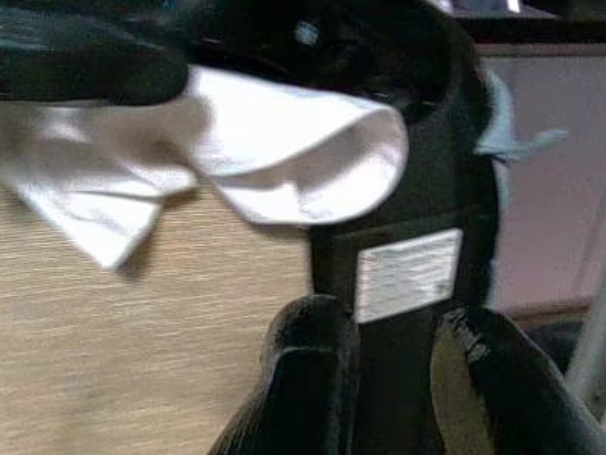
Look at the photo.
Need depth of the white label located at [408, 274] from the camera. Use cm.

31.3 cm

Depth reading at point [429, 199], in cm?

30.1 cm

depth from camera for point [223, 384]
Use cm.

29.9 cm

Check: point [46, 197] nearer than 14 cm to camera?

no

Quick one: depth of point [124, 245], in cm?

24.2 cm

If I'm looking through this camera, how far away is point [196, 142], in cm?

24.2 cm

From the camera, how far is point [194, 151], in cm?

24.3 cm

